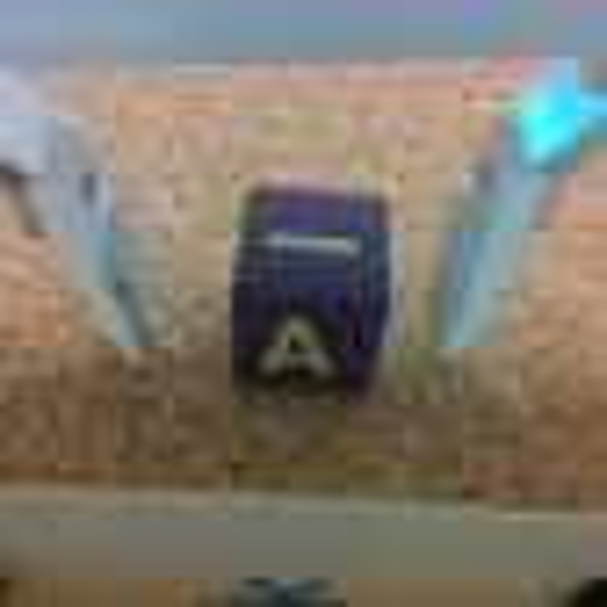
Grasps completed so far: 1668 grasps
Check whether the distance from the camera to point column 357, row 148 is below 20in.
Yep

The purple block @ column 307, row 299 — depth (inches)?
7

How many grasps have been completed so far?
1668 grasps

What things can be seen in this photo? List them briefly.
a purple lettered block, two gripper fingers, a speckled brown surface, a pale edge with blue markings

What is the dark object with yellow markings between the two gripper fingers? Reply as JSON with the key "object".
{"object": "lettered block"}

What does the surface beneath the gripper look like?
speckled brown, like cork

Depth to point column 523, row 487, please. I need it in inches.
7

